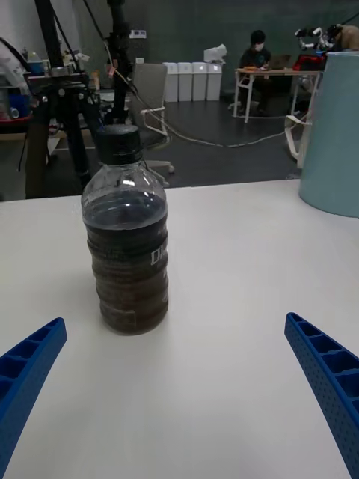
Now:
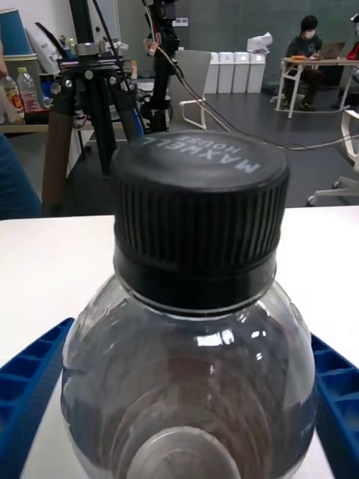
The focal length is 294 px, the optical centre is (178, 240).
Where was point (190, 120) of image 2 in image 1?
[151, 126]
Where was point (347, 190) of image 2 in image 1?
hidden
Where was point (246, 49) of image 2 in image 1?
[203, 60]
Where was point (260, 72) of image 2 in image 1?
[218, 82]
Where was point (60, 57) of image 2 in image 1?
[24, 70]
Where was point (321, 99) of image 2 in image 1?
[274, 105]
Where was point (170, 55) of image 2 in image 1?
[126, 76]
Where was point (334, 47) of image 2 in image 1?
[280, 59]
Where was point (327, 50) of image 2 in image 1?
[274, 61]
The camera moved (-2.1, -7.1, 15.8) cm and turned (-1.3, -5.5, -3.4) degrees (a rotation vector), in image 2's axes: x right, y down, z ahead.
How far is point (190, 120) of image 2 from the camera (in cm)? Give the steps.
In image 1: (151, 126)
Lens distortion: small
Corrected for the turn = (151, 126) rotated by (1.3, 5.5, 3.4) degrees = (186, 118)
Parallax in x = 186 − 190 = -4 px, too small to triangulate
Depth by eye ≈ 214.7 cm
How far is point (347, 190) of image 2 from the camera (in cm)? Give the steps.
In image 1: hidden, so can't triangulate
Depth by eye ≈ 207.2 cm
